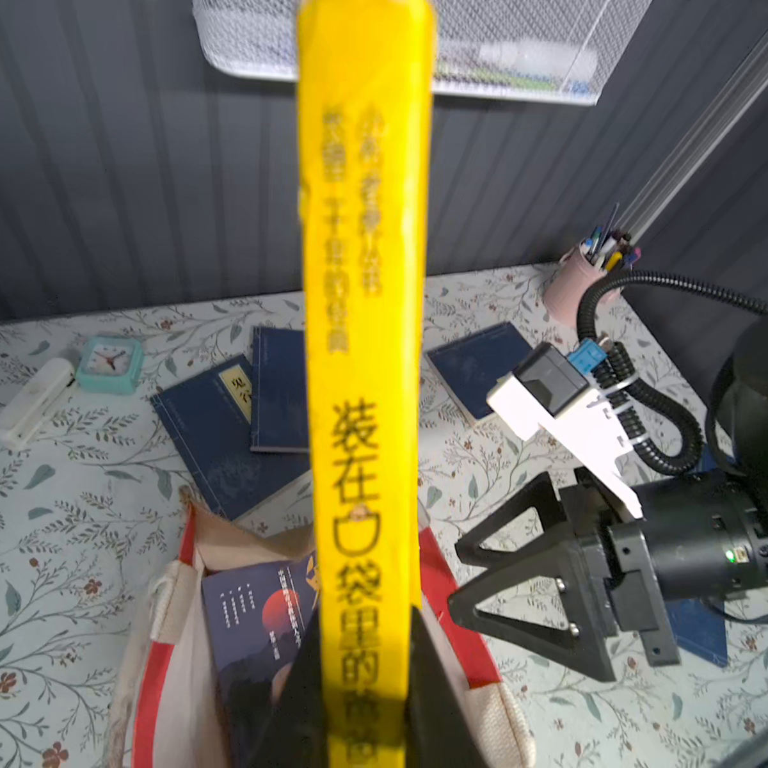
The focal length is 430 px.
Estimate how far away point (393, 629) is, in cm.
6.5
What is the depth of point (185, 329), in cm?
61.7
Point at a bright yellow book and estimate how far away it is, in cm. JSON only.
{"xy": [365, 299], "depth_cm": 5.3}
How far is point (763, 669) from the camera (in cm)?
53.6
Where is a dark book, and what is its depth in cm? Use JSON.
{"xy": [260, 610], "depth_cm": 39.5}
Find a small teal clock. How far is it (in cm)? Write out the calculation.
Position in the image: (111, 362)
Edge pixels: (107, 393), (112, 336)
Size in pixels = √((112 − 107)² + (393 − 336)²) = 57 px
Real size ≈ 7.0 cm
Depth = focal length × real size / size in pixels = 430 × 7.0 / 57 = 52.8 cm
